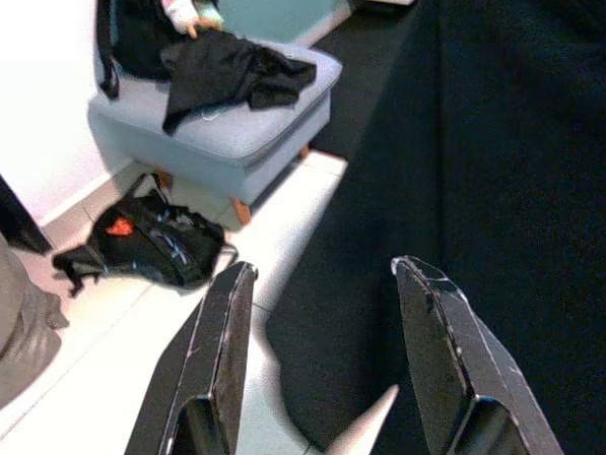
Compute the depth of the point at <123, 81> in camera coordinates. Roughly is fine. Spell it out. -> one thousand one hundred forty-five millimetres
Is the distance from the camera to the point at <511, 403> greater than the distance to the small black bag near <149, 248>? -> no
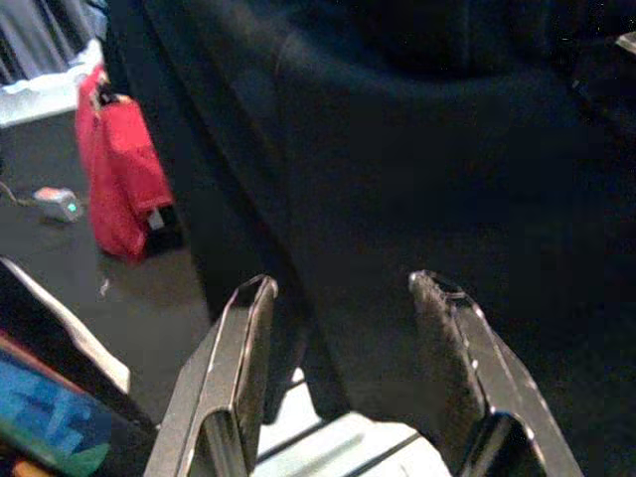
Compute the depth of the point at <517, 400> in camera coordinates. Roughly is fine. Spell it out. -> sixty-eight millimetres
